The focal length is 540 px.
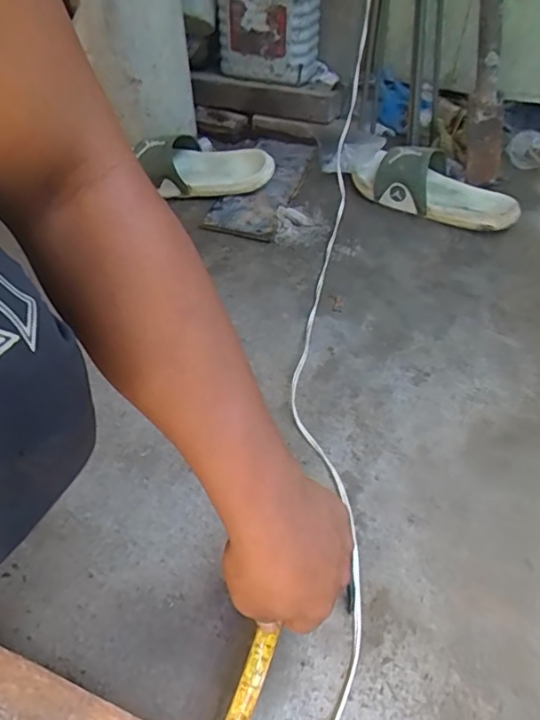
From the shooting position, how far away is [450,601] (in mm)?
490

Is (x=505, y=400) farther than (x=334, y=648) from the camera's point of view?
Yes

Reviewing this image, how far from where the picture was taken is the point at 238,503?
1.050ft

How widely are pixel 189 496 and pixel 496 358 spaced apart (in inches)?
16.21

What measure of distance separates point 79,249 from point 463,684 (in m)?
0.441

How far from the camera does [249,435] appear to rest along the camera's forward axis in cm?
31.6

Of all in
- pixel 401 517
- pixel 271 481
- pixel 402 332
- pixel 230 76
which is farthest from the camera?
pixel 230 76

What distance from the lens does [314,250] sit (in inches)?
32.53

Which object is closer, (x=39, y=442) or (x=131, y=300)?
(x=39, y=442)

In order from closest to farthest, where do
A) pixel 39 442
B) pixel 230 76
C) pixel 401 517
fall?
pixel 39 442, pixel 401 517, pixel 230 76

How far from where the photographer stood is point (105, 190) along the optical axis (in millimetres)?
281

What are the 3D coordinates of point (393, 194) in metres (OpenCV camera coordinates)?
(0.202, -0.269, 0.880)

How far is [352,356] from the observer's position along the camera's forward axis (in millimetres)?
674

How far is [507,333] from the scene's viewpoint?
704 millimetres

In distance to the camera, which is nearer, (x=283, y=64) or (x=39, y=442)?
(x=39, y=442)

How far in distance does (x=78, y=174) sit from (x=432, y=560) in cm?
44.9

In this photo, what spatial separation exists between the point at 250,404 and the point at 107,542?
0.933 ft

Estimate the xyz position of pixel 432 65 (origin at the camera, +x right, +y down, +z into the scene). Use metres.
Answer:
(0.312, -0.564, 1.038)

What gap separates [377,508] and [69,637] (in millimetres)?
305

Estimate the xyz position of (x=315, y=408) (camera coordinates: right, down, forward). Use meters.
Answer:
(0.053, 0.056, 0.622)

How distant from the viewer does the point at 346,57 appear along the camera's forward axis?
3.357 ft

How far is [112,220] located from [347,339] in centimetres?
45.2

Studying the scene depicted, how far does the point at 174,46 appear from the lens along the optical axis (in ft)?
2.944
